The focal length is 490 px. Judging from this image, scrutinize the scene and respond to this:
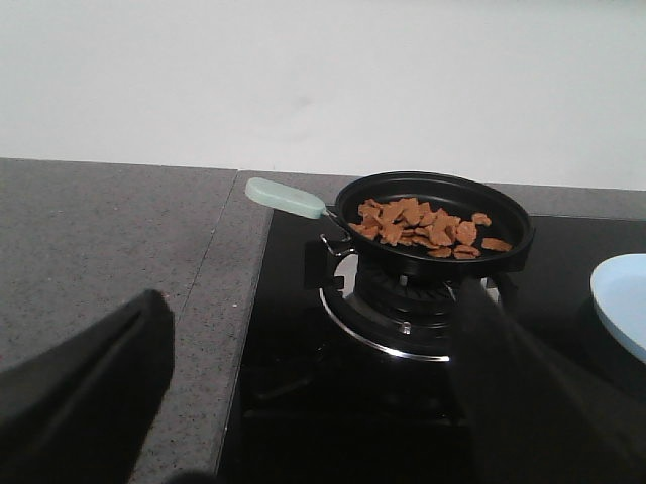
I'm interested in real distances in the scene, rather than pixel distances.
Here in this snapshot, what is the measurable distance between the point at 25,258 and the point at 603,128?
0.708 metres

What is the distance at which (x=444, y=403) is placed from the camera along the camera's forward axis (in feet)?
1.161

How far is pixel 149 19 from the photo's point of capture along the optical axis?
60.4 cm

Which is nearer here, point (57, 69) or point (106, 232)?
point (106, 232)

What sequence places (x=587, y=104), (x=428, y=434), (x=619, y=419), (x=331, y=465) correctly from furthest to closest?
1. (x=587, y=104)
2. (x=428, y=434)
3. (x=331, y=465)
4. (x=619, y=419)

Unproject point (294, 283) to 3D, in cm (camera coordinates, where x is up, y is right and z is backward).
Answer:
(-6.1, -2.8, -46.9)

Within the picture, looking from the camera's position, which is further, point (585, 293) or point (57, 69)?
point (57, 69)

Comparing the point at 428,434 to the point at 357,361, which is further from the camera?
the point at 357,361

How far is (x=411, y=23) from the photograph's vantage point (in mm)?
602

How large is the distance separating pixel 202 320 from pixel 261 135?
32.4 cm

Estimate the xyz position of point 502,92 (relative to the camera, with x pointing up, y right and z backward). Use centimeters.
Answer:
(16.5, 23.0, -64.4)

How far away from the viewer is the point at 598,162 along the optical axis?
693mm

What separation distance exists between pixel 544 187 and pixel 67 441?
2.390 ft

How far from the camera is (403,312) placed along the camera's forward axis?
1.342ft

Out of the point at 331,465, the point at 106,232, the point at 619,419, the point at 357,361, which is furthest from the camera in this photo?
the point at 106,232

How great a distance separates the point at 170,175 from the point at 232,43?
0.193 meters

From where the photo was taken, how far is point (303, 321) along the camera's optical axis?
424 millimetres

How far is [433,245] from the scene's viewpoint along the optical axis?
405mm

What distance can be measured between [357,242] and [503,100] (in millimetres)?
373

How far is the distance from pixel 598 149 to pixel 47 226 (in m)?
0.698

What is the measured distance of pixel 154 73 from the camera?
63.6cm

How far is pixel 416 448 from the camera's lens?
0.322 meters

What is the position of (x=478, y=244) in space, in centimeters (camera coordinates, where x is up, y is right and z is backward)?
(-2.2, 13.5, -43.3)
